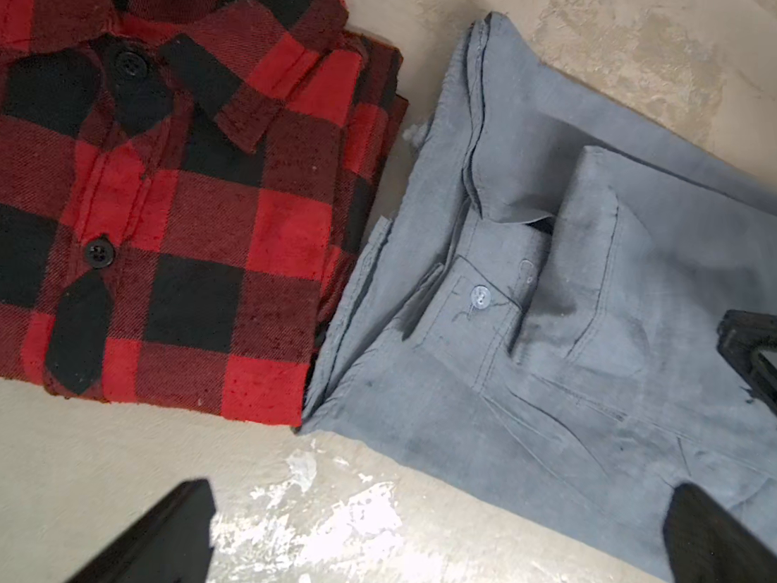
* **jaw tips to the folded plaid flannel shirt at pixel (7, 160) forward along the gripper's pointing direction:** 15 cm
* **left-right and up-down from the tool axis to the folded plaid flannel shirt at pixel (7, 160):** left 19 cm, then up 2 cm
